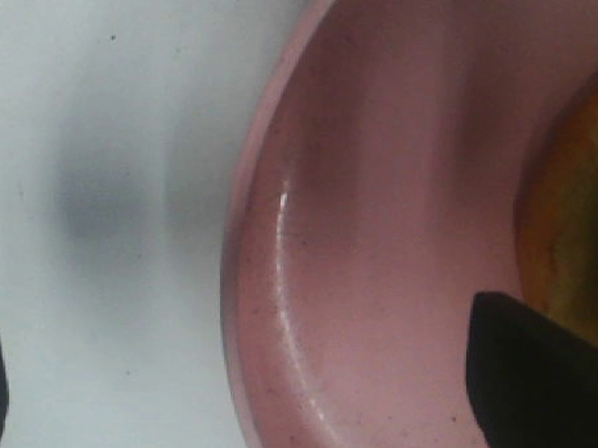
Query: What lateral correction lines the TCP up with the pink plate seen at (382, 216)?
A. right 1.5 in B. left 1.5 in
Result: A
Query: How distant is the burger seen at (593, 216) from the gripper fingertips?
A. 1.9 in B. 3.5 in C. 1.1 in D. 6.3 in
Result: B
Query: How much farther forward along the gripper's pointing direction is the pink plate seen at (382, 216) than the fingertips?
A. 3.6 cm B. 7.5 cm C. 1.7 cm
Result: A
